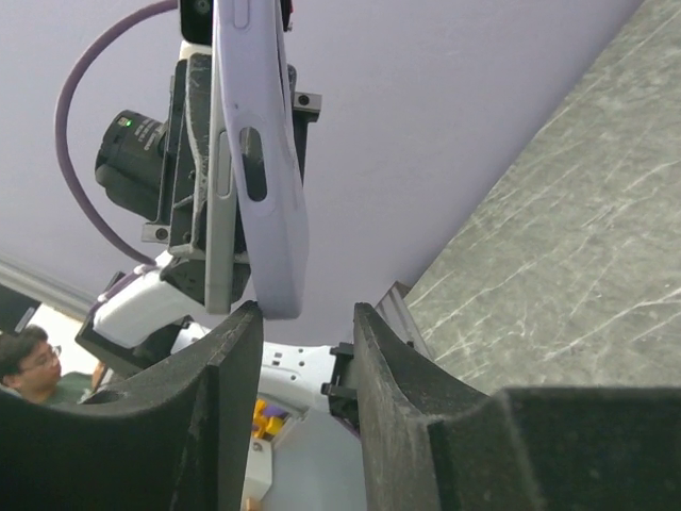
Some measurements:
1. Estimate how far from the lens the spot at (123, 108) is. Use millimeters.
656 millimeters
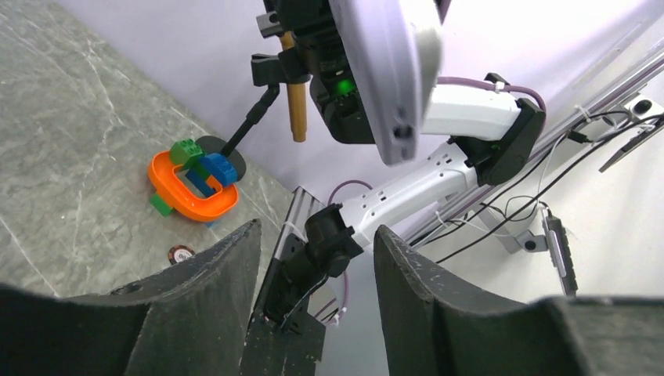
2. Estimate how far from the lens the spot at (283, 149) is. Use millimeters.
774 millimeters
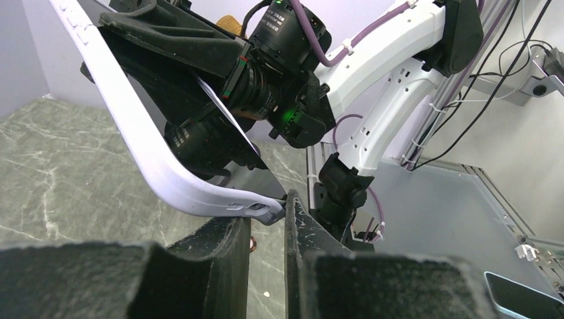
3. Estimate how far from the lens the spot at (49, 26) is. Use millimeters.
662 millimeters
